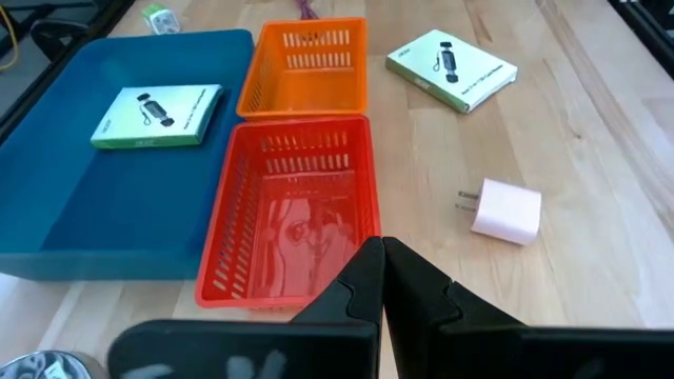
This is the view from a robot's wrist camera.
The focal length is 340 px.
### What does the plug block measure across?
4 centimeters.

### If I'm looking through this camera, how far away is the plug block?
25 centimeters.

